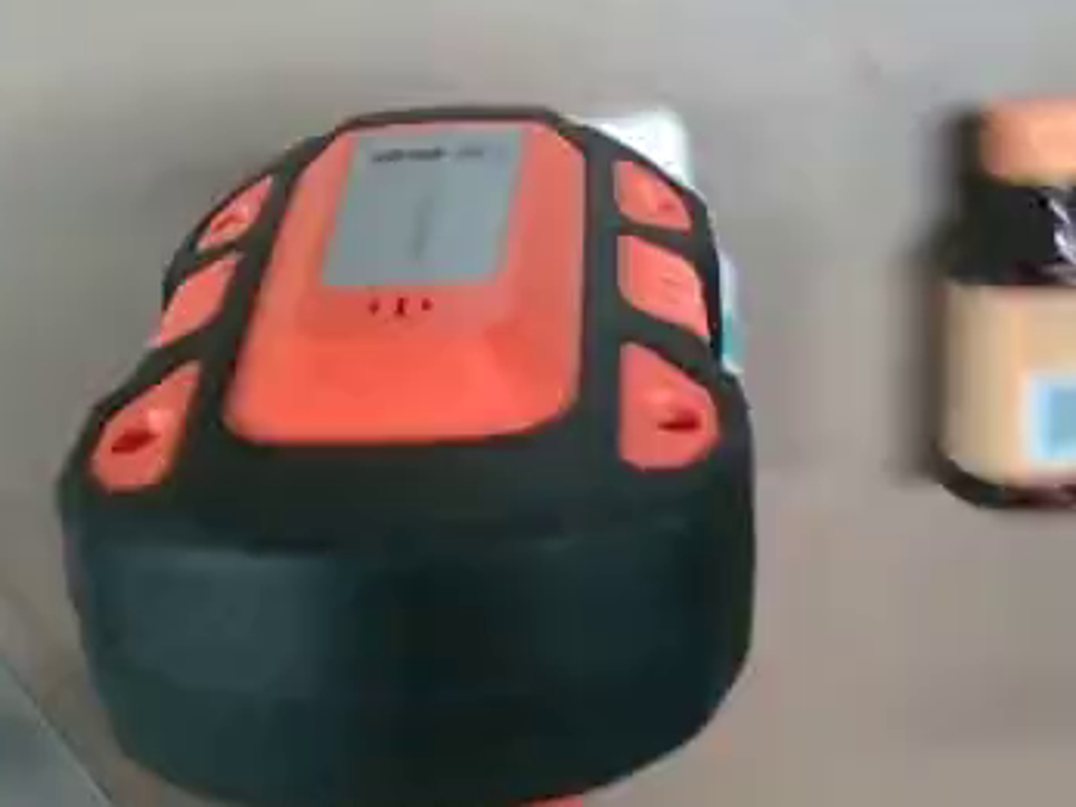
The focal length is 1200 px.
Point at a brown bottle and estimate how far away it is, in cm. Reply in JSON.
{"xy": [1040, 259], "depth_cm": 28.6}
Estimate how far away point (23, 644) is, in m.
0.358
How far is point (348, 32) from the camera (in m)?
0.291
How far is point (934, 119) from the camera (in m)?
0.299
